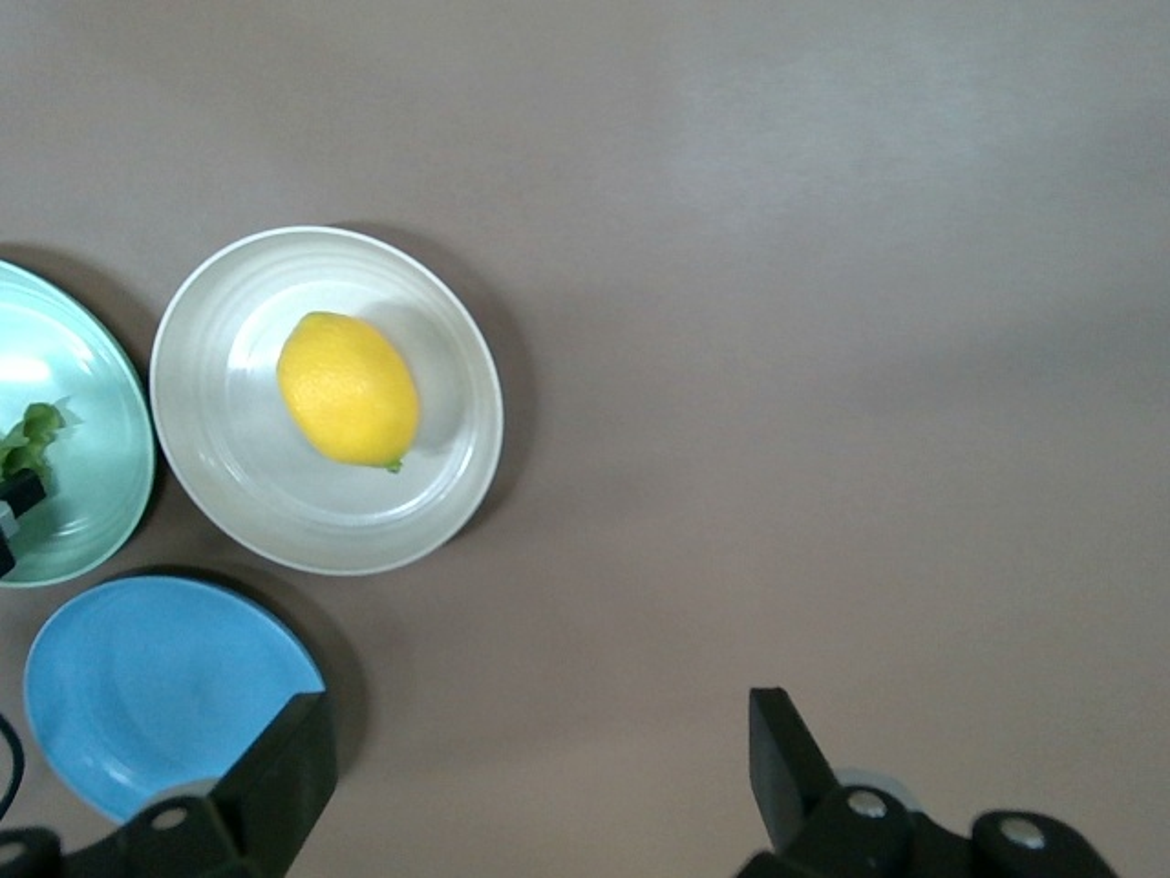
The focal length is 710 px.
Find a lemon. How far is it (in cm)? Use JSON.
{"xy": [348, 385], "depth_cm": 35.0}
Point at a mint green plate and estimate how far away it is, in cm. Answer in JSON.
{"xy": [63, 357], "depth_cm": 41.1}
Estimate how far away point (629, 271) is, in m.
0.390
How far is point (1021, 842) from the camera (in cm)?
9.3
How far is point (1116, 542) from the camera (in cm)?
41.1
